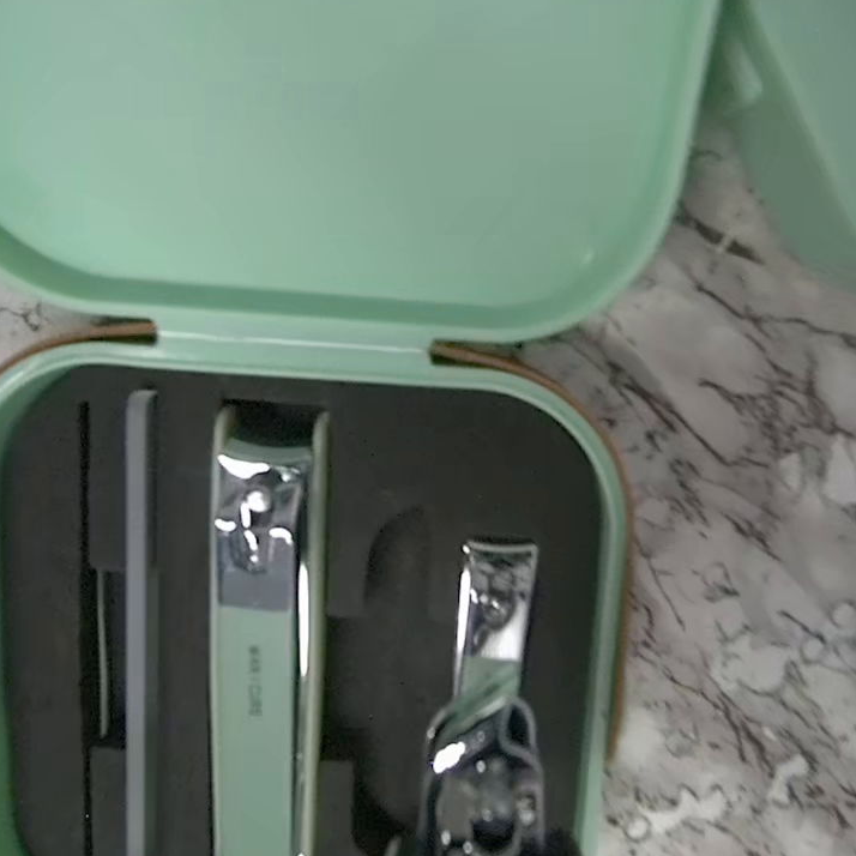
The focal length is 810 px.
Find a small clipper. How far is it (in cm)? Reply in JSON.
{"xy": [267, 468], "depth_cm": 12.5}
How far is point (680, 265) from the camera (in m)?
0.139
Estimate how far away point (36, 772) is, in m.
0.139
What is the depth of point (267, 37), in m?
0.096
